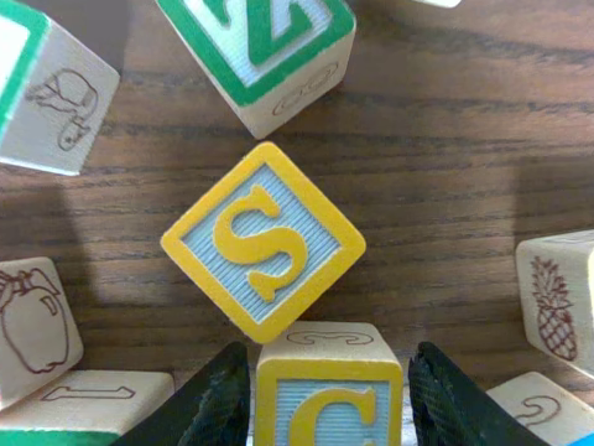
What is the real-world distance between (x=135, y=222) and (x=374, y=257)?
0.212 ft

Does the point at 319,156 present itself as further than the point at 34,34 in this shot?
Yes

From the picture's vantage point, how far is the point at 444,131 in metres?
0.108

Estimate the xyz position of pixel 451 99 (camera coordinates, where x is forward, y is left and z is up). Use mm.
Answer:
(108, -43, 34)

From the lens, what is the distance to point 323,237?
0.079 m

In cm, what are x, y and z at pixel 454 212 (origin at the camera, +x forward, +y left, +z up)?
(10.8, -4.4, 0.3)

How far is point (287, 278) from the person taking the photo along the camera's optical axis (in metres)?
0.079

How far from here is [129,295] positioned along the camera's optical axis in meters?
0.110

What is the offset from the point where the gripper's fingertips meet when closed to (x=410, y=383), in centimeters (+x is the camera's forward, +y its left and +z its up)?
(0.4, -2.2, -0.7)

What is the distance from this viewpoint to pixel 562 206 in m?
0.108

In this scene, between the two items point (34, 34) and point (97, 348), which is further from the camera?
point (97, 348)

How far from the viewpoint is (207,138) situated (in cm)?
11.0

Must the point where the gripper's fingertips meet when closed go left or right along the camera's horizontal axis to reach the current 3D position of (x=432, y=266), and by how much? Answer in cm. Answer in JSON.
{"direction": "right", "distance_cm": 3.1}

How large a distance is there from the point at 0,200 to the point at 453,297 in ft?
0.406

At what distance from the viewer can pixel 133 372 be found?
108 mm

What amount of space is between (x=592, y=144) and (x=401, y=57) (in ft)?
0.196

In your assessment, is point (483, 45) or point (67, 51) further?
point (483, 45)

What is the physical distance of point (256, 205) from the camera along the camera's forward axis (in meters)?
0.079

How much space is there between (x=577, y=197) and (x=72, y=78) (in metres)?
0.132

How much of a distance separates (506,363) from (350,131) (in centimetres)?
7.8

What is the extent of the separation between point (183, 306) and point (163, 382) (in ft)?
0.063

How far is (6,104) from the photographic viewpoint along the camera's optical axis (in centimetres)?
8.0

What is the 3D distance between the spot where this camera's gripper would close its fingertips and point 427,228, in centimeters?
4.6

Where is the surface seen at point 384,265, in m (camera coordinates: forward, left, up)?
(0.109, -0.024, -0.012)
